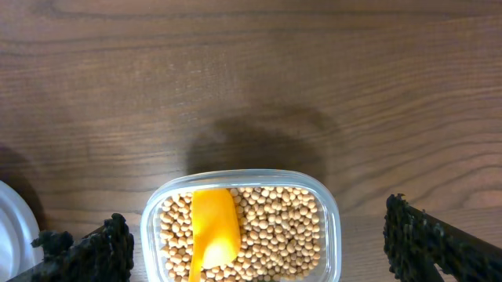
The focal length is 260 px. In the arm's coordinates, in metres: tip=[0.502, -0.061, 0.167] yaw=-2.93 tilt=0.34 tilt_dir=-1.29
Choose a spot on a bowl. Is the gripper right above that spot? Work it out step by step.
Bowl: pixel (229, 179)
Going straight down, the gripper lands at: (252, 172)
Gap right in the picture ≈ -0.019 m
Gap up in the picture ≈ -0.006 m
Picture right, in the arm's axes = (cos(yaw), sin(yaw)) = (cos(-2.93), sin(-2.93)) = (-0.978, -0.210)
Picture up, in the arm's axes = (-sin(yaw), cos(yaw)) = (0.210, -0.978)
Move = gap right * picture right + gap up * picture up = -0.019 * (-0.978, -0.210) + (-0.006) * (0.210, -0.978) = (0.017, 0.010) m
Goal = tip + move = (0.502, -0.061) + (0.017, 0.010) = (0.519, -0.051) m
Length of the move = sqrt(0.017^2 + 0.010^2) = 0.01972 m
Lined up (within 0.02 m)? 0.01972 < 0.02, so yes
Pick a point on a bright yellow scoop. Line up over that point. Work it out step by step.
Bright yellow scoop: pixel (215, 224)
Going straight down, the gripper lands at: (252, 172)
Gap right in the picture ≈ -0.029 m
Gap up in the picture ≈ -0.039 m
Picture right, in the arm's axes = (cos(yaw), sin(yaw)) = (cos(-2.93), sin(-2.93)) = (-0.978, -0.210)
Picture up, in the arm's axes = (-sin(yaw), cos(yaw)) = (0.210, -0.978)
Move = gap right * picture right + gap up * picture up = -0.029 * (-0.978, -0.210) + (-0.039) * (0.210, -0.978) = (0.020, 0.044) m
Goal = tip + move = (0.502, -0.061) + (0.020, 0.044) = (0.522, -0.017) m
Length of the move = sqrt(0.020^2 + 0.044^2) = 0.048 m
Lined up before the move (within 0.02 m)? 0.048 >= 0.02, so no
